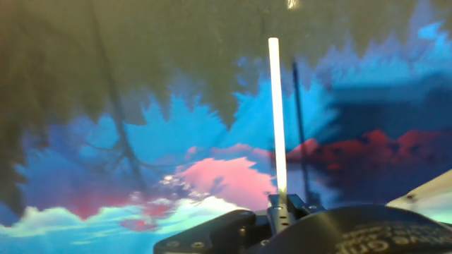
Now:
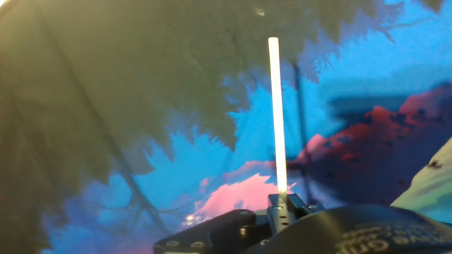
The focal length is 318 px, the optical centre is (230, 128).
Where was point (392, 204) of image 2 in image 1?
hidden
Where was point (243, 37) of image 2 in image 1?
[272, 22]
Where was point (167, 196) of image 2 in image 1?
[152, 152]
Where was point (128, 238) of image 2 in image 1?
[103, 179]
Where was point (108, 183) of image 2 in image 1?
[97, 122]
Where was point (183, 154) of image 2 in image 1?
[179, 118]
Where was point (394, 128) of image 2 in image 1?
[384, 154]
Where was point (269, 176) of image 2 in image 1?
[255, 163]
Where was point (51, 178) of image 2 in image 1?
[42, 101]
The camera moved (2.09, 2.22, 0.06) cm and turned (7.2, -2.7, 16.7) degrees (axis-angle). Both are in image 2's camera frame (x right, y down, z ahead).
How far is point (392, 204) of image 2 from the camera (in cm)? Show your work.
Same point in image 1: hidden, so can't triangulate
Depth ≈ 39.8 cm
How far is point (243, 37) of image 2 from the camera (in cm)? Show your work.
Same point in image 1: (272, 22)
Lens distortion: small
With the camera's turn undone = (272, 22) rotated by (-7.2, 2.7, -16.7) degrees = (260, 55)
Shift in y = 55 − 37 = 18 px
Pixels from centre = 55 − 128 = -73 px
Depth = (focal length × move down − pixels from centre × move ahead) / shift = (318 × 2.22 − (-73) × 0.06) / 18 = (705.96 − (-4.38)) / 18 = 710.34 / 18 = 39.5 cm
